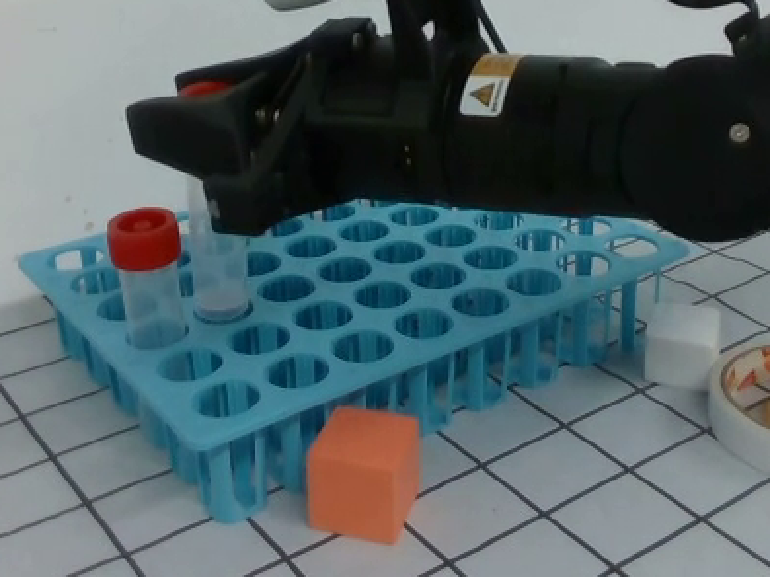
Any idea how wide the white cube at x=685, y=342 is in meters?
about 0.036 m

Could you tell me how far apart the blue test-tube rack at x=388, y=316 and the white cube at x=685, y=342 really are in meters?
about 0.152 m

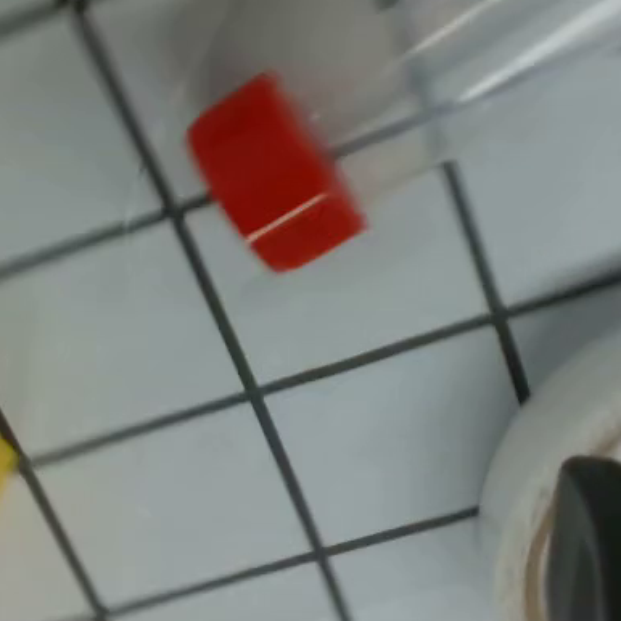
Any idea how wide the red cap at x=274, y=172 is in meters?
about 0.019 m

